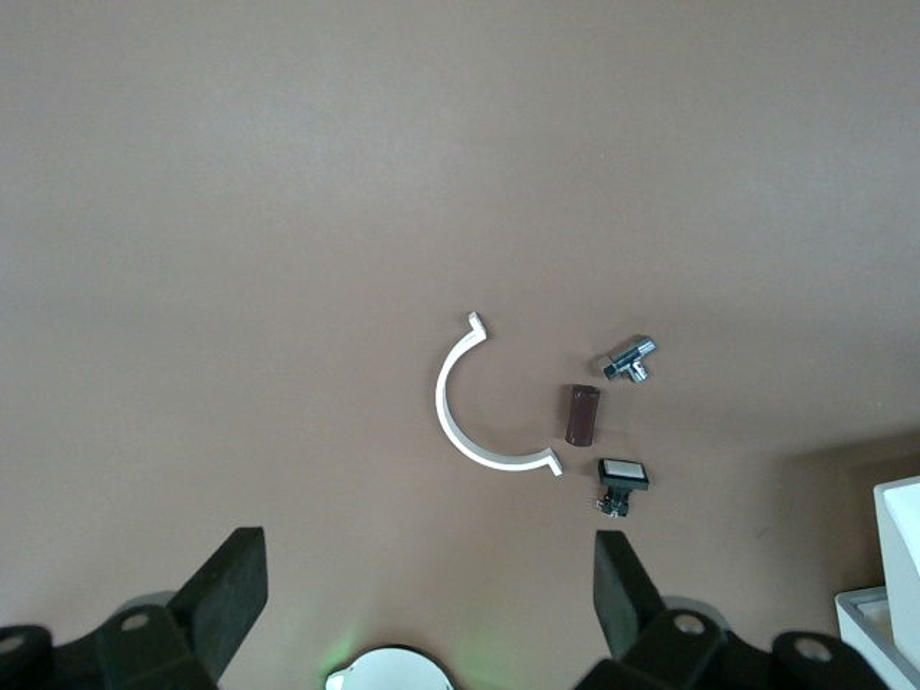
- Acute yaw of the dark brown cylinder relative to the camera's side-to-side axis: 84 deg
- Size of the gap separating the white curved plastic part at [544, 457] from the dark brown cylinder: 2 cm
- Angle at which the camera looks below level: 75 deg
